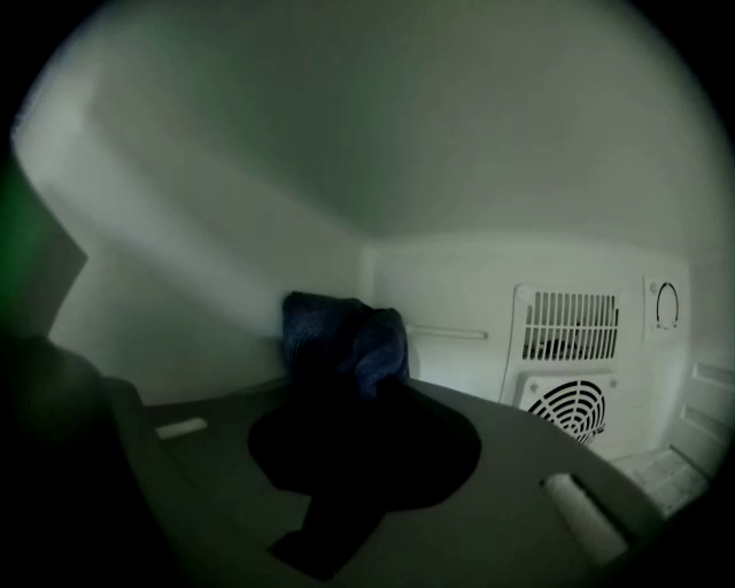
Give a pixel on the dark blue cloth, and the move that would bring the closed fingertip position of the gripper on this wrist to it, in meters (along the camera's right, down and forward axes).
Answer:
[345,333], offset (-0.009, -0.025, 0.002)

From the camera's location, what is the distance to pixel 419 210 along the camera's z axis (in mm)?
94

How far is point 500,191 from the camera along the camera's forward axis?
0.065m

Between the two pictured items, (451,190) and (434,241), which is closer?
(451,190)

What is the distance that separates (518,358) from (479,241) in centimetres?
8.6

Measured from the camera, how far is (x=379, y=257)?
0.461 ft

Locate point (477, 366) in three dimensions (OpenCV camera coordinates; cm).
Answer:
(7.5, 5.4, 10.5)

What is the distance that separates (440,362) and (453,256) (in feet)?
0.252

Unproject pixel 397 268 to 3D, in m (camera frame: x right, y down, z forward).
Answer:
(0.022, -0.017, 0.133)

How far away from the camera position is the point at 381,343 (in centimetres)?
10.6

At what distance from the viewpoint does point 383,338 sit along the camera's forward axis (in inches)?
4.26

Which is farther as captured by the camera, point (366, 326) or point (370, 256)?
point (370, 256)

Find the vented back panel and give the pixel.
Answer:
(573, 366)

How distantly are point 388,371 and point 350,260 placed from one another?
0.268ft

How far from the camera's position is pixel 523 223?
0.084 m

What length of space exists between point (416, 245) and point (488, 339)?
8.5cm

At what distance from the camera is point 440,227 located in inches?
4.26

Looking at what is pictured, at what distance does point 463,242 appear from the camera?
11.1cm

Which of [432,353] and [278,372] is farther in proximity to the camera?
[432,353]
